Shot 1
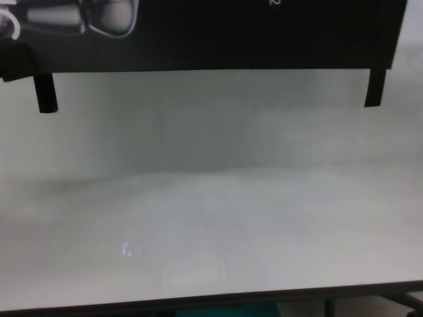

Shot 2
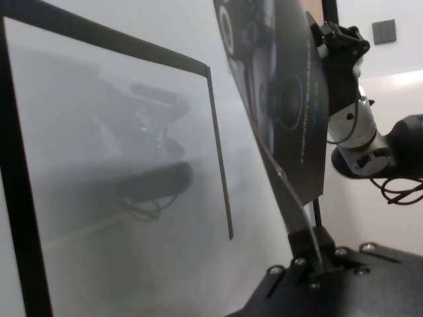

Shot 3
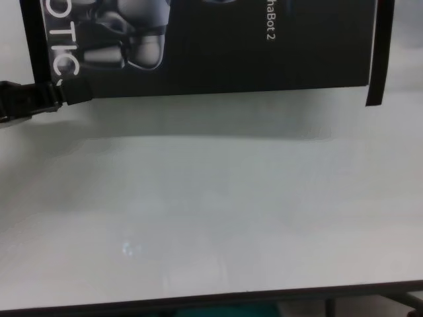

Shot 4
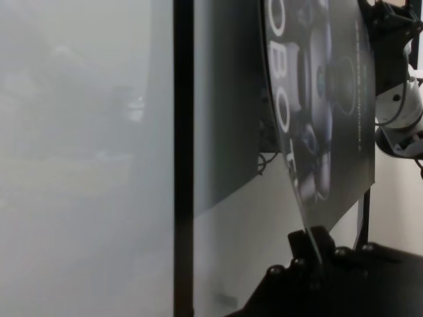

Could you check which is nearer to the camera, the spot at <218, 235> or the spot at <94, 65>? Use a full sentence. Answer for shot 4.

In the comparison between the spot at <218, 235> and the spot at <94, 65>, the closer to the camera is the spot at <94, 65>.

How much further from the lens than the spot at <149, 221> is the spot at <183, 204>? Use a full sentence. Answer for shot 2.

Compared with the spot at <149, 221>, the spot at <183, 204> is farther from the lens by 63 mm.

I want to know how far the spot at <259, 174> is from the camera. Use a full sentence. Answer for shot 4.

The picture puts the spot at <259, 174> at a depth of 251 mm.

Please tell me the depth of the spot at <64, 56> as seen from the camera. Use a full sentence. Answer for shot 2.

The camera sees the spot at <64, 56> at a depth of 230 mm.

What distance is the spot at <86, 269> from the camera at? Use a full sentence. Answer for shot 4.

The distance between the lens and the spot at <86, 269> is 115 mm.

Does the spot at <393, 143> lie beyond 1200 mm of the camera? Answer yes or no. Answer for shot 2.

No

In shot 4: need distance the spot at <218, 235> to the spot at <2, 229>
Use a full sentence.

The segment joining the spot at <218, 235> and the spot at <2, 229> has a length of 117 mm.

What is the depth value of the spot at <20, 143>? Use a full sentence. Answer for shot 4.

The spot at <20, 143> sits 94 mm from the camera.

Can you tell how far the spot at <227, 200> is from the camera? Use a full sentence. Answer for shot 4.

Relative to the camera, the spot at <227, 200> sits at a depth of 204 mm.

